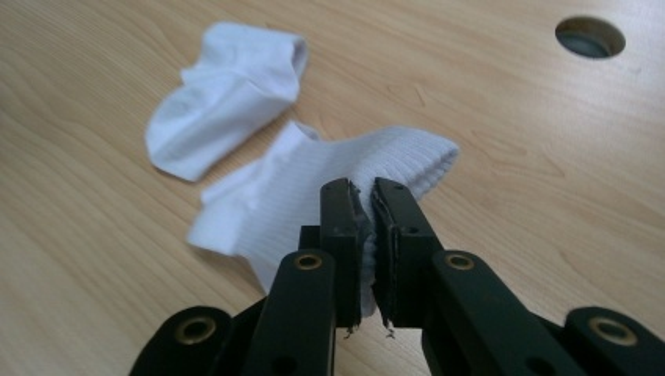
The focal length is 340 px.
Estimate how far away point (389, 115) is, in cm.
24.1
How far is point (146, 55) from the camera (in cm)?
28.3
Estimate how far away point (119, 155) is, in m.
0.238
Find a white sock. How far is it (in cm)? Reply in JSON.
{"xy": [239, 90], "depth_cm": 21.8}
